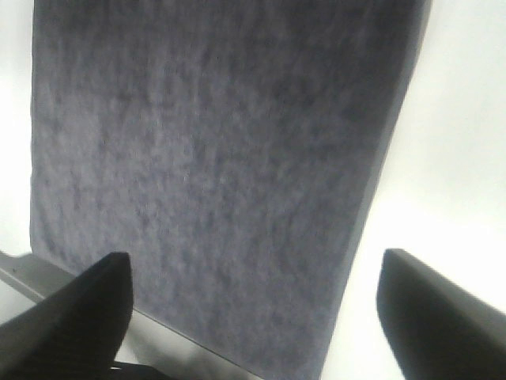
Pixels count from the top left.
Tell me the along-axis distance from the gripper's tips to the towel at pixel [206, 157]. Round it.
About 7 inches.
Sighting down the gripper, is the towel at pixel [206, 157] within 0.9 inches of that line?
No.
